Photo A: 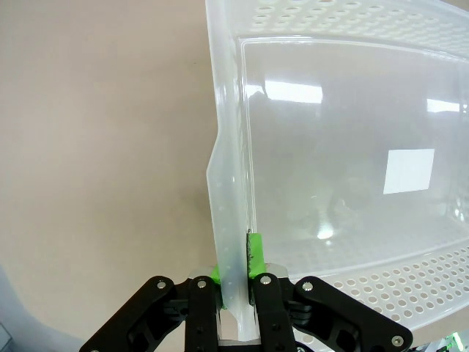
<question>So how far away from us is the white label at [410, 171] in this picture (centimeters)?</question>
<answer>20.6</answer>
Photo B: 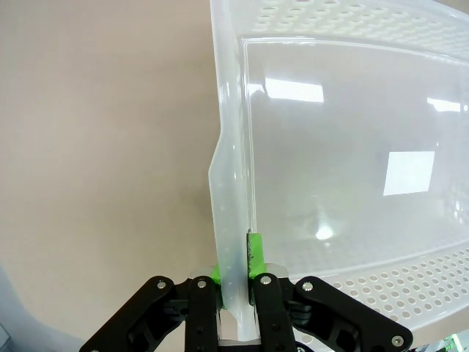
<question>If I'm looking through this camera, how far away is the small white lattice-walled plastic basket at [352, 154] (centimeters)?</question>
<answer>20.0</answer>
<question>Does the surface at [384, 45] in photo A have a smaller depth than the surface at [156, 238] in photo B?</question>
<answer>yes</answer>
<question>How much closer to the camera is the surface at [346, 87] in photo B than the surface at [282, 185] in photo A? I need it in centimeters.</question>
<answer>2.9</answer>
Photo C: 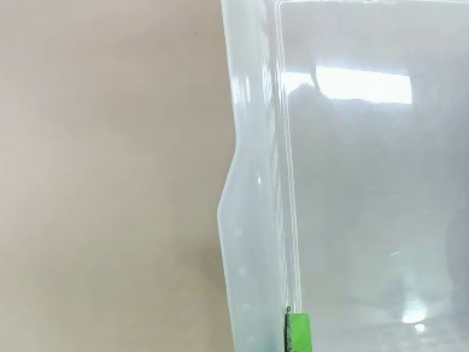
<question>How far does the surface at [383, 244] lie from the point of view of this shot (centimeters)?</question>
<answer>20.3</answer>
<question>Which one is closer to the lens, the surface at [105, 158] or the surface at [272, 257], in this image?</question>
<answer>surface at [272, 257]</answer>
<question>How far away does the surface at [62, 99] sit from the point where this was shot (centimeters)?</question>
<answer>21.1</answer>
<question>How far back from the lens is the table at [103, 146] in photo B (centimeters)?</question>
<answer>21.2</answer>
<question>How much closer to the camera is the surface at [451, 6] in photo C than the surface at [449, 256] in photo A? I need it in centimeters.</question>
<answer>3.5</answer>
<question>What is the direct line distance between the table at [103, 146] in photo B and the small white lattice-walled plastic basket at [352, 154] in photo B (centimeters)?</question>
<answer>21.0</answer>
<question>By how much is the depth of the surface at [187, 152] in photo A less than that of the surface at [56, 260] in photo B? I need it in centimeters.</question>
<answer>6.3</answer>
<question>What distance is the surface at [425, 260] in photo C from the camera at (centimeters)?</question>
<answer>20.3</answer>
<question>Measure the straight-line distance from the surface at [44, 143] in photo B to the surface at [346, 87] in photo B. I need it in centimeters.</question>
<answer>28.1</answer>
